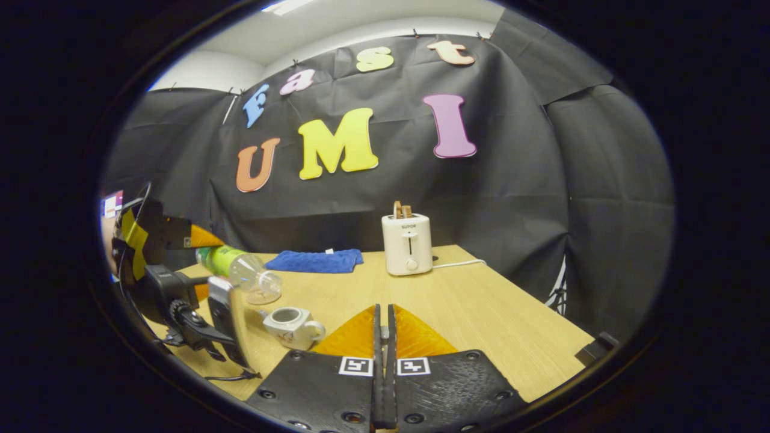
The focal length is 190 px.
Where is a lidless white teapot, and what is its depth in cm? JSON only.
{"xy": [293, 326], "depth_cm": 18.2}
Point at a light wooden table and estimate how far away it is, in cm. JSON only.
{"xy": [481, 319], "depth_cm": 24.1}
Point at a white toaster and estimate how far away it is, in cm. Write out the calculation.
Position in the image: (406, 243)
Edge pixels: (384, 246), (431, 242)
Size in the image = sqrt((431 - 384)^2 + (246 - 242)^2) = 47 px
Real size: about 12.0 cm
Depth = focal length * real size / size in the image = 190 * 12.0 / 47 = 48.5 cm
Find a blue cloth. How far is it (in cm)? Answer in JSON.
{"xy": [316, 260], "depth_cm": 62.5}
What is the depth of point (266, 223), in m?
0.79
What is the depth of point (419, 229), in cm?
47.2
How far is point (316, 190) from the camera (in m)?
0.75
